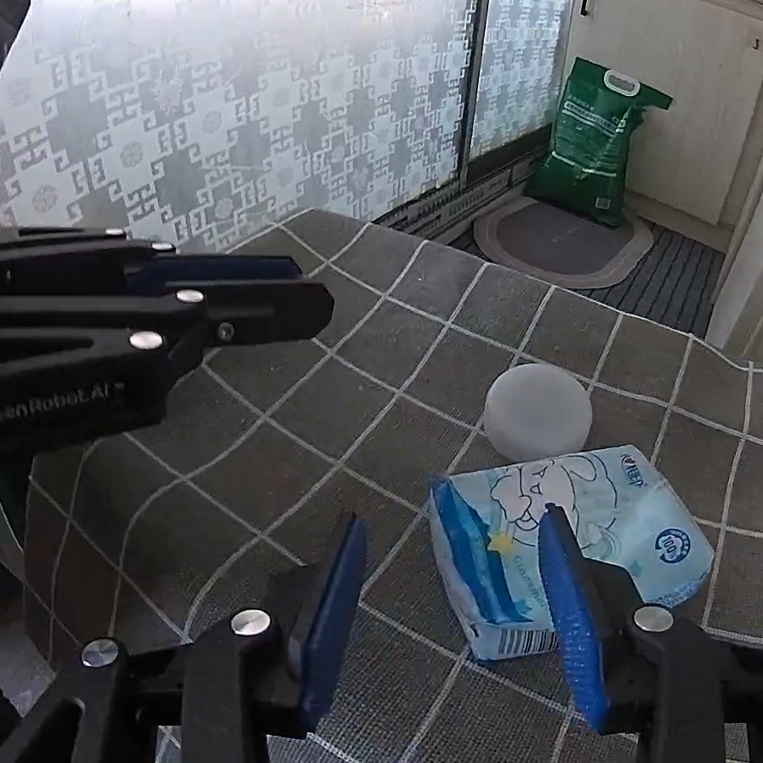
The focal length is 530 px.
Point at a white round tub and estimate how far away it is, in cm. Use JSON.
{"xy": [540, 411], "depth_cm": 18.2}
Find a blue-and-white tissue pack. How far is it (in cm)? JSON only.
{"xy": [623, 520], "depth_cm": 14.6}
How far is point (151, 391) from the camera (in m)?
0.09
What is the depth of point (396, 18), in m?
0.67
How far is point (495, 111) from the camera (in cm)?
115.3
